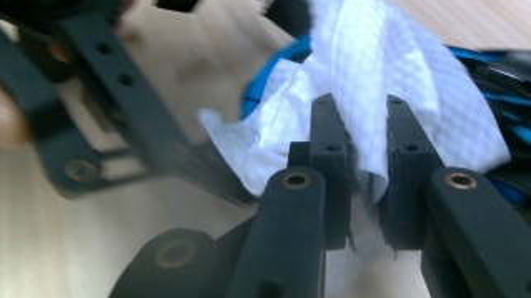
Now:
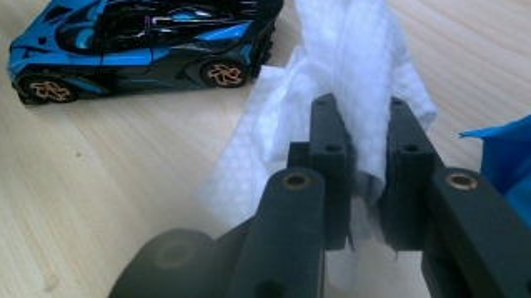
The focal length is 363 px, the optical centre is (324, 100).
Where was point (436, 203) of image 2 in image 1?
on the gripper
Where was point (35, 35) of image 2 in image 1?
hidden
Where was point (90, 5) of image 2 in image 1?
hidden
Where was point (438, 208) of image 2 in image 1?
on the gripper
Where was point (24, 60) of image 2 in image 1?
hidden
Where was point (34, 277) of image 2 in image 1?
out of view
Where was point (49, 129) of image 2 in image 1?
hidden
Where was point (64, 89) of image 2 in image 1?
hidden
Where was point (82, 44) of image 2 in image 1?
hidden
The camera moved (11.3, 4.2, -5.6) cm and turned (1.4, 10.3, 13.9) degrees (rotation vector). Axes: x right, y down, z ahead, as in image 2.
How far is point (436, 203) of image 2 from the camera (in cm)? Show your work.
Same point in image 1: it moves with the camera, so can't triangulate
Depth ≈ 5.8 cm
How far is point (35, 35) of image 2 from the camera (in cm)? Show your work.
Same point in image 1: hidden, so can't triangulate
Depth ≈ 18.8 cm
